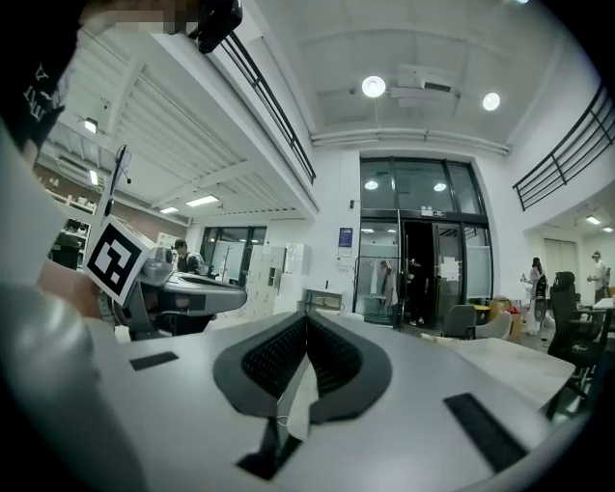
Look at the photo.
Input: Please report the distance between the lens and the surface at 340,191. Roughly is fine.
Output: 11 feet.
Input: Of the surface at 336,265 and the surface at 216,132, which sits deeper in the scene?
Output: The surface at 336,265.
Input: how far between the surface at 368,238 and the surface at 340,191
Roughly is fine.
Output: 4 feet.
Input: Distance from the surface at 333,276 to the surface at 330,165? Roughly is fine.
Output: 10 feet.
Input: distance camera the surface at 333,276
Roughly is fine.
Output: 10 feet.
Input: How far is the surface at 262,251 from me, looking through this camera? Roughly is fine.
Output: 11 feet.
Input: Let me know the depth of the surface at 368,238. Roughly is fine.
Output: 11 feet.
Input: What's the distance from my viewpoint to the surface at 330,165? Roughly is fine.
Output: 12 feet.
